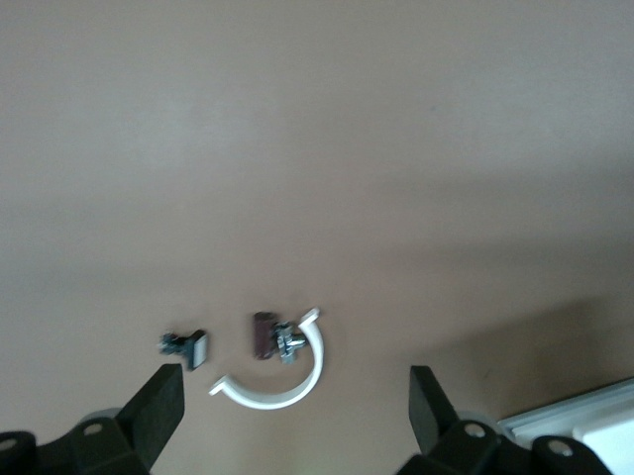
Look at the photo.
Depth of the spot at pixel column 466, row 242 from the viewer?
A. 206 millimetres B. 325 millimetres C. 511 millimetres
C. 511 millimetres
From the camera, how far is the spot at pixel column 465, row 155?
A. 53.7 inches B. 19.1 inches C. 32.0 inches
B. 19.1 inches
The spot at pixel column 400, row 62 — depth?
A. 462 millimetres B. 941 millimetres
A. 462 millimetres
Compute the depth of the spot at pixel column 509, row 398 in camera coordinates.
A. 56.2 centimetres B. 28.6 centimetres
A. 56.2 centimetres
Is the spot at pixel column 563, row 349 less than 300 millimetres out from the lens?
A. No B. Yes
A. No
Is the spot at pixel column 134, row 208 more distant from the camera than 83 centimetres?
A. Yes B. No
B. No
